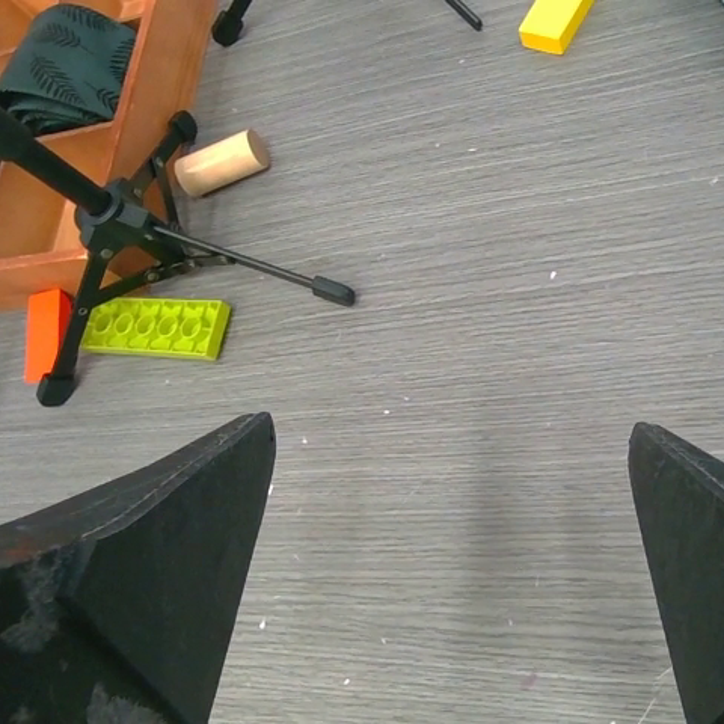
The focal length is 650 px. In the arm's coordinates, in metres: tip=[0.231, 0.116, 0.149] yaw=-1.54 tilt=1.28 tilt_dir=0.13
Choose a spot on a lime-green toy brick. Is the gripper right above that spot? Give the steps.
Lime-green toy brick: pixel (138, 325)
Spot straight below the gripper: (561, 522)
Offset right in the image ≈ -0.233 m
Offset up in the image ≈ 0.117 m
Image right, in the arm's axes = (cos(yaw), sin(yaw)) = (cos(-1.54), sin(-1.54)) = (0.031, -1.000)
Image up, in the arm's axes = (-sin(yaw), cos(yaw)) = (1.000, 0.031)
Move = offset right × image right + offset up × image up = -0.233 × (0.031, -1.000) + 0.117 × (1.000, 0.031) = (0.110, 0.237) m
New position = tip + move = (0.231, 0.116) + (0.110, 0.237) = (0.341, 0.353) m
Length of the move = √(0.110² + 0.237²) = 0.261 m
Lined up (within 0.02 m)? 0.261 ≥ 0.02, so no
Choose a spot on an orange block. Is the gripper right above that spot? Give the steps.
Orange block: pixel (49, 302)
Spot straight below the gripper: (561, 522)
Offset right in the image ≈ -0.295 m
Offset up in the image ≈ 0.136 m
Image right, in the arm's axes = (cos(yaw), sin(yaw)) = (cos(-1.54), sin(-1.54)) = (0.031, -1.000)
Image up, in the arm's axes = (-sin(yaw), cos(yaw)) = (1.000, 0.031)
Move = offset right × image right + offset up × image up = -0.295 × (0.031, -1.000) + 0.136 × (1.000, 0.031) = (0.127, 0.299) m
New position = tip + move = (0.231, 0.116) + (0.127, 0.299) = (0.358, 0.415) m
Length of the move = √(0.127² + 0.299²) = 0.325 m
Lined up (within 0.02 m)? 0.325 ≥ 0.02, so no
